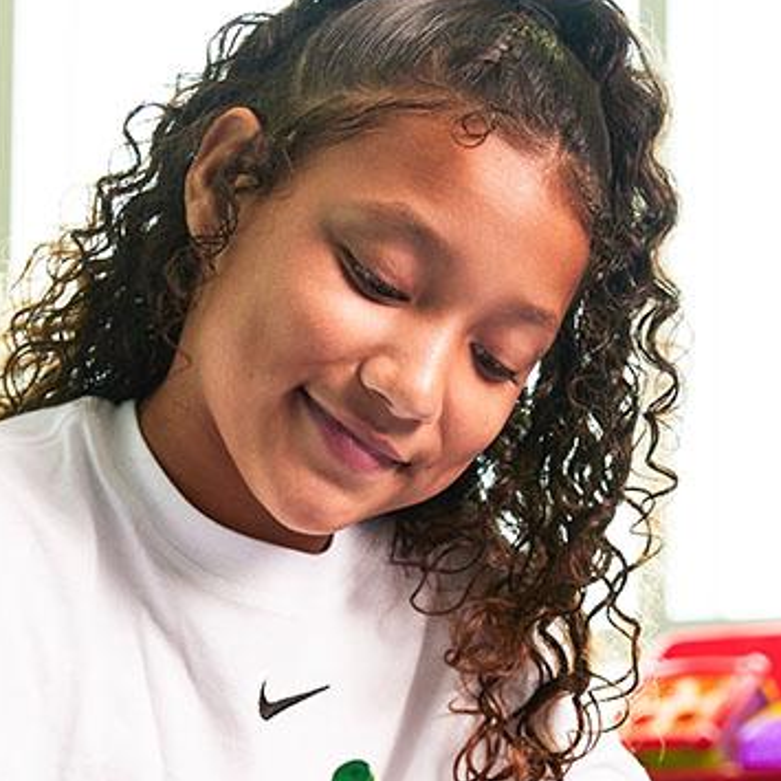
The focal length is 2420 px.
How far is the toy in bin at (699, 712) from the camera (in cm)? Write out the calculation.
Edges: (630, 705), (768, 704)
Actual span ≈ 17.5 cm
Apparent span = sqrt((768 - 630)^2 + (705 - 704)^2) = 138 px
Distance = focal length * actual span / apparent span = 2420 * 17.5 / 138 = 306.9 cm
